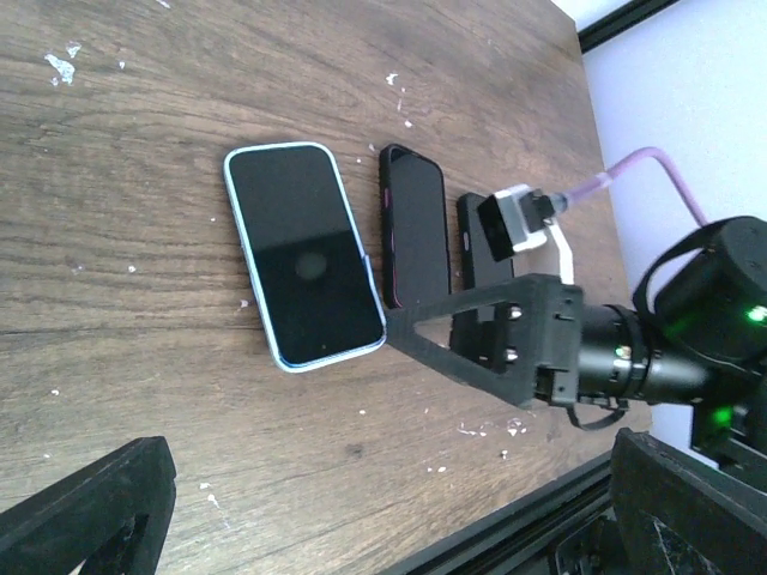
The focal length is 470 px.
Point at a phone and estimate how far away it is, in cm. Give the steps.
Location: (320, 310)
Endpoints: (276, 143), (334, 362)
Span in the image = √((334 − 276)² + (362 − 143)²) = 227 px
True span ≈ 15.7 cm
Depth = focal length × true span ÷ span in the image = 470 × 15.7 ÷ 227 = 32.5 cm
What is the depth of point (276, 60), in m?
0.357
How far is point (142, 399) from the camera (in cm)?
25.1
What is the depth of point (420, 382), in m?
0.396
